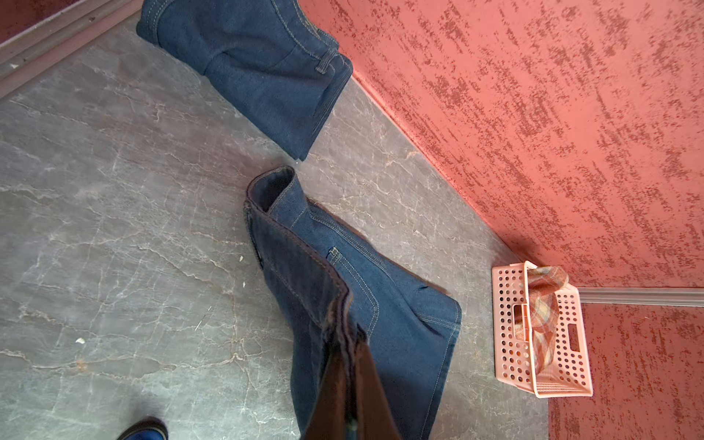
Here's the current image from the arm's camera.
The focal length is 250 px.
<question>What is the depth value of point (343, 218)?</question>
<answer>About 0.40 m</answer>
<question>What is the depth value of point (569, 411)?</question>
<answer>About 0.68 m</answer>
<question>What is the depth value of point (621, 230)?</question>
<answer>About 0.54 m</answer>
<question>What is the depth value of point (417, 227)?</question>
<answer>About 0.50 m</answer>
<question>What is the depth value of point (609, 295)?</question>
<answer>About 0.72 m</answer>
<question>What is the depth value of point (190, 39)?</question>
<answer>About 0.26 m</answer>
